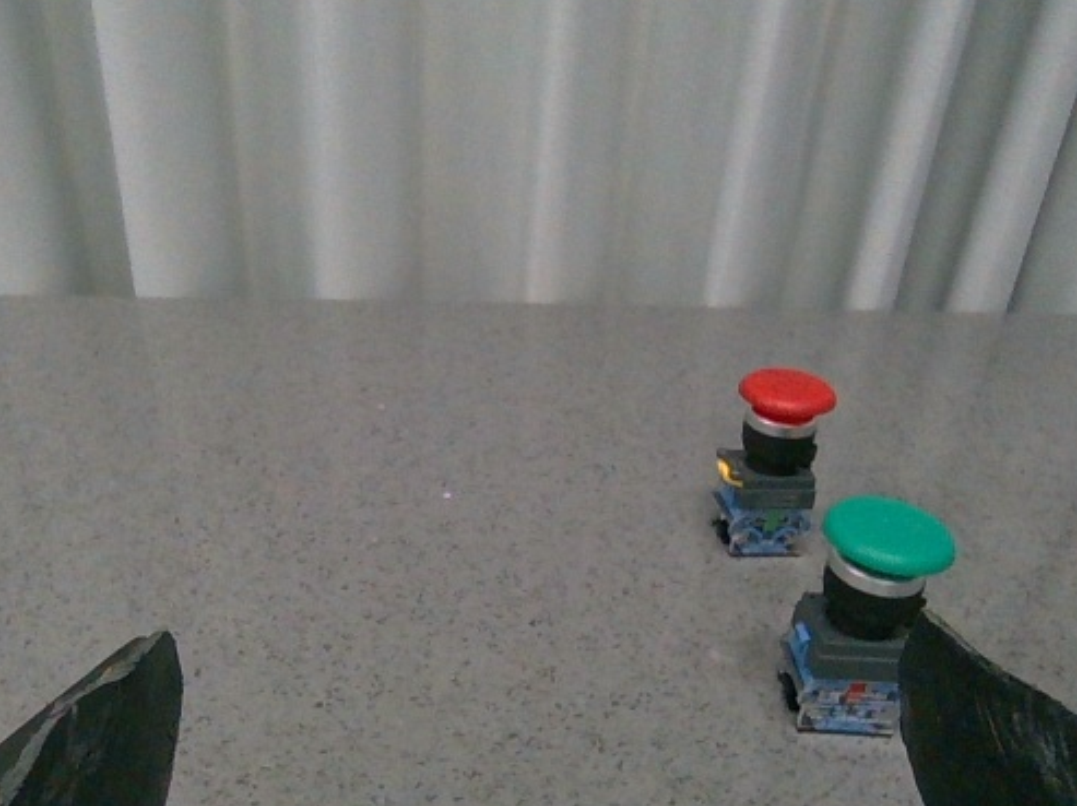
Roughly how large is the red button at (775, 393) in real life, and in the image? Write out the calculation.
Real span ≈ 3.6 cm
Endpoints: (739, 388), (833, 403)
Span in pixels = sqrt((833 - 739)^2 + (403 - 388)^2) = 95 px
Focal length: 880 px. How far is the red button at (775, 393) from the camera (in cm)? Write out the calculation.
Distance = focal length * real span / span in pixels = 880 * 3.6 / 95 = 33.3 cm
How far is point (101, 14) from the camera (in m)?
0.565
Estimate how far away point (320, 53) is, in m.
0.586
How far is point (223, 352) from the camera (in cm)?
57.9
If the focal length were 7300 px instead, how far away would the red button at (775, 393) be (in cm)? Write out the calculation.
Distance = focal length * real span / span in pixels = 7300 * 3.6 / 95 = 276.6 cm
